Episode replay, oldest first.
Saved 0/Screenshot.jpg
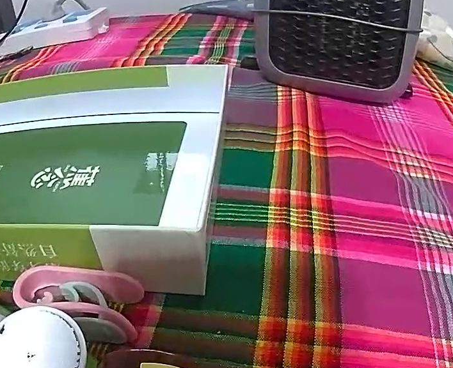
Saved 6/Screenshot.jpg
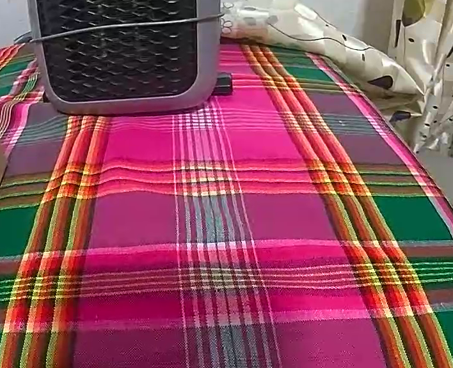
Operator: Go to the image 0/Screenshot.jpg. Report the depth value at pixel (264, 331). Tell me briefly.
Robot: Roughly 13 centimeters from the viewpoint.
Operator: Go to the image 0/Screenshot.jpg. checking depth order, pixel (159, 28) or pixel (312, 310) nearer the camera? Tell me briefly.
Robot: The nearer one is pixel (312, 310).
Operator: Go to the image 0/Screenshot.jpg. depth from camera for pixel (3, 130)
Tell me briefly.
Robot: 26 centimeters.
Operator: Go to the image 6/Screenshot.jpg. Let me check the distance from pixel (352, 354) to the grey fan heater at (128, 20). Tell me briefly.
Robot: Looks like 20 centimeters.
